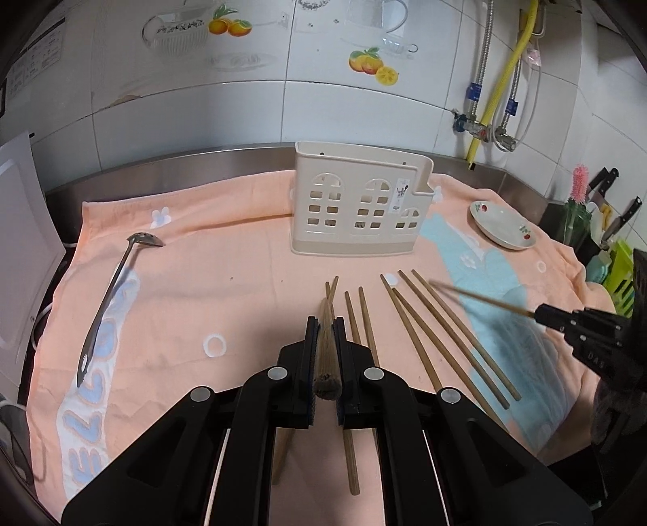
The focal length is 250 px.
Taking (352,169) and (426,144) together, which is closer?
(352,169)

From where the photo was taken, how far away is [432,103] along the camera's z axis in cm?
39.6

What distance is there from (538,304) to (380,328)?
319 mm

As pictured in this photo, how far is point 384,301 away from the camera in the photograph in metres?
0.299

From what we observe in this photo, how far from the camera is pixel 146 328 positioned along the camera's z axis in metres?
0.211

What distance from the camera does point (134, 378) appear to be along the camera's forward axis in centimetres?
17.1

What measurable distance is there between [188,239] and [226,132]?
17.7 cm

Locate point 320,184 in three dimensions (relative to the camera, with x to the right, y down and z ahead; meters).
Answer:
(-0.007, -0.089, 0.280)

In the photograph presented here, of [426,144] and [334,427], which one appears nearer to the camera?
[334,427]

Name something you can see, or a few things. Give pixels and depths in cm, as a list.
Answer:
- peach towel [243,267]: 31.0 cm
- cream plastic house-shaped utensil holder [360,211]: 30.9 cm

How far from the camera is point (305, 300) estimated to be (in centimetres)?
28.4

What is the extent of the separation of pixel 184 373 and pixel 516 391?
0.366 meters

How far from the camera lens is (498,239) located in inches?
16.74

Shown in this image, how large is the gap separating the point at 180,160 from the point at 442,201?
53.9 centimetres

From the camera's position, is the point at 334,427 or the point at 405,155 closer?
the point at 334,427

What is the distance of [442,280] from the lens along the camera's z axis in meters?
0.342

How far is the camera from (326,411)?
0.627ft

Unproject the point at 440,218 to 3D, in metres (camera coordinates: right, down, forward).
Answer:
(0.248, -0.092, 0.493)
